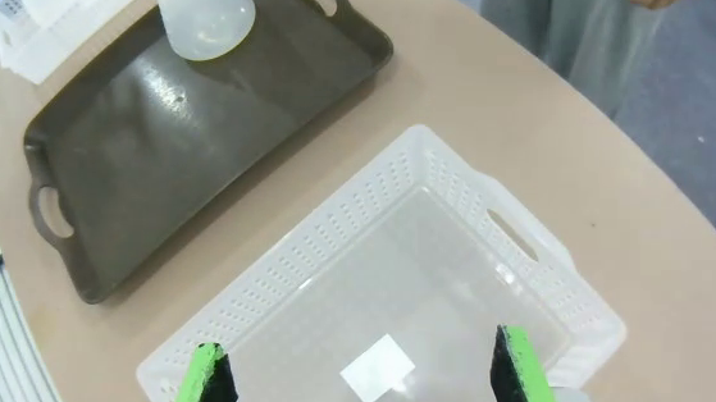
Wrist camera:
Q: Relative to the dark brown tray at [141, 140], is steering to the left a move away from or toward it?
1: away from
2: toward
A: 2: toward
Q: To make the centring error on the dark brown tray at [141, 140] worse, should the camera be rotated left or right?
1: left
2: right
A: 2: right
